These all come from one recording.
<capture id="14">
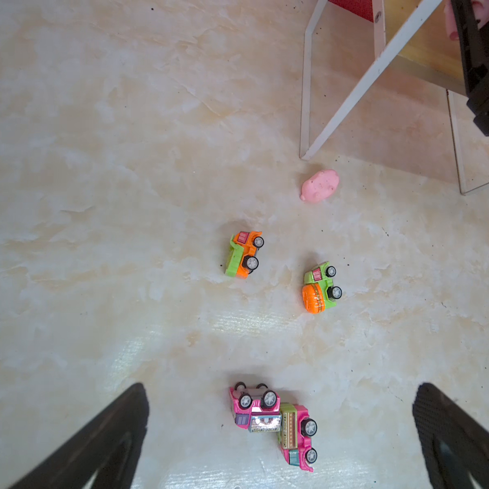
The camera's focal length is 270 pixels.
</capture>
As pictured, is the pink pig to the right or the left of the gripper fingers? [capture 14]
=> Right
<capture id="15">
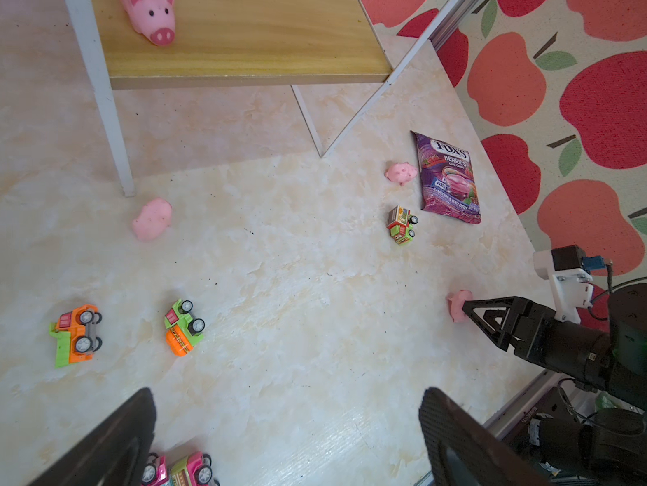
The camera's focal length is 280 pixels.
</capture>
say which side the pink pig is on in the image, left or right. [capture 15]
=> Left
